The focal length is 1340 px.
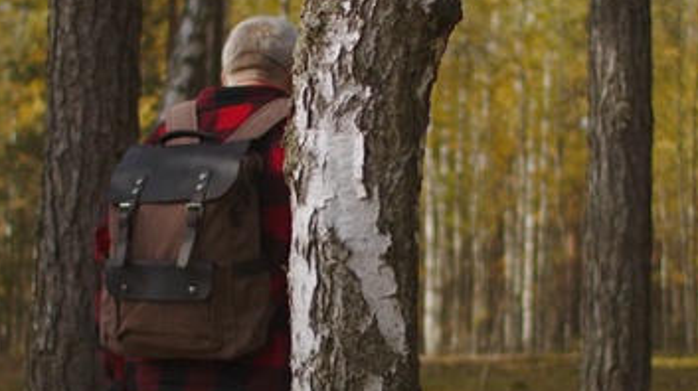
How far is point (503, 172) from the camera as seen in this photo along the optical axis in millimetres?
42603

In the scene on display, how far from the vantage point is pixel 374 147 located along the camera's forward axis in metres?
2.77

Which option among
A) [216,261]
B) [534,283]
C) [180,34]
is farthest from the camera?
[534,283]

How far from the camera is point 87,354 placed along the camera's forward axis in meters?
5.51

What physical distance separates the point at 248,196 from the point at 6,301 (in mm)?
36209

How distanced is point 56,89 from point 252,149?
2062mm

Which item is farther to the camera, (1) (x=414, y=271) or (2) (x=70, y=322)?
(2) (x=70, y=322)

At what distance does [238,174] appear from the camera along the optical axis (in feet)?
12.0

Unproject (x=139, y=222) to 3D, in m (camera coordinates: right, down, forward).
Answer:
(-0.59, 0.08, 3.80)

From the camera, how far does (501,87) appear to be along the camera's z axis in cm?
3644

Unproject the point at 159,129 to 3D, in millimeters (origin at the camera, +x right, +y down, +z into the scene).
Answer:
(-580, -202, 4141)

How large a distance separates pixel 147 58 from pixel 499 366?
9.94 meters

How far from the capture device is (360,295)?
2742 millimetres

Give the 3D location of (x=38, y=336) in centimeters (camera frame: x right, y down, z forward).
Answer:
(-127, 58, 553)

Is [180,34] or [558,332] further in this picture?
[558,332]

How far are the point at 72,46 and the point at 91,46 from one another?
0.26 ft

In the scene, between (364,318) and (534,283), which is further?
(534,283)

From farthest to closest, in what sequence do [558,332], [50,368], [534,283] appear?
[558,332] → [534,283] → [50,368]

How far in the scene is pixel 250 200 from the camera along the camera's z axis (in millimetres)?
3705

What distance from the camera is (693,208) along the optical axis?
39.5 meters

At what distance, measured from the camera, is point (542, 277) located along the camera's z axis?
40.1 meters

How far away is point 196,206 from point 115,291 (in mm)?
358

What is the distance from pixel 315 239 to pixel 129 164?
4.16ft
